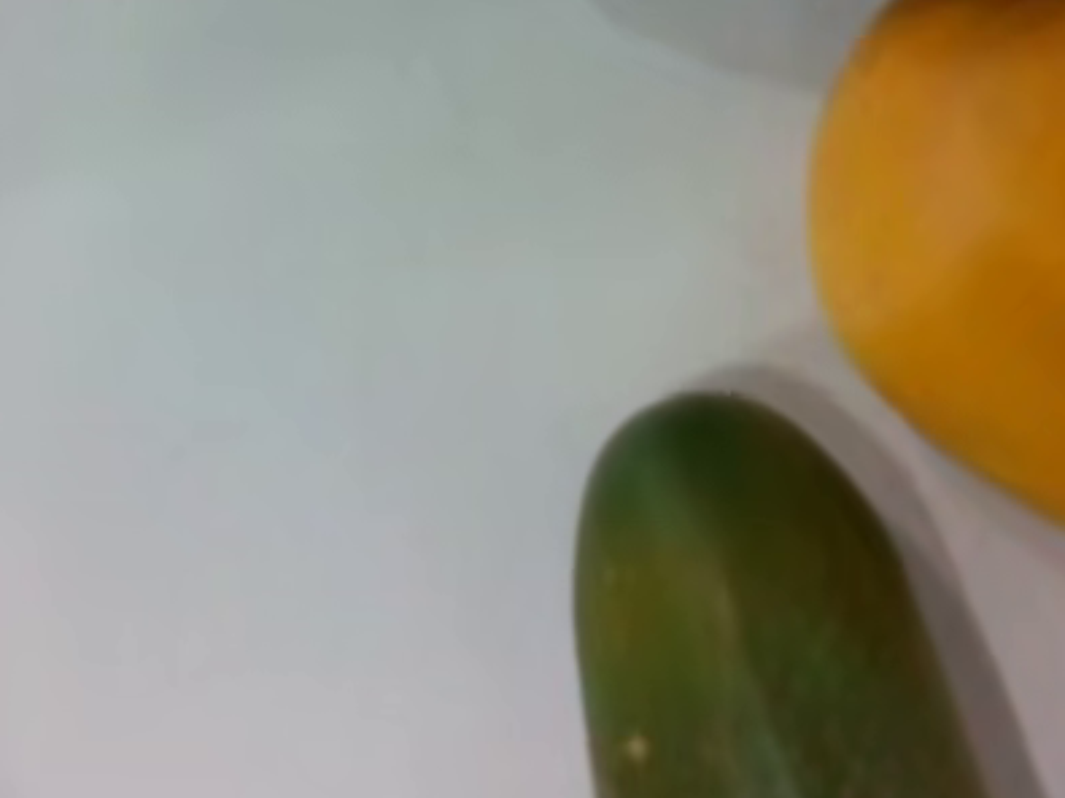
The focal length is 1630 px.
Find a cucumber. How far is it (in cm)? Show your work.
Pixel: (764, 616)
Edge pixels: (575, 611), (918, 611)
Apparent span = 918 - 575 = 343 px
True span ≈ 3.7 cm
Distance = focal length * true span / apparent span = 1630 * 3.7 / 343 = 17.6 cm
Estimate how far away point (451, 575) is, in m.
0.219
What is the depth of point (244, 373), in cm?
23.2
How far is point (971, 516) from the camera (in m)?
0.199
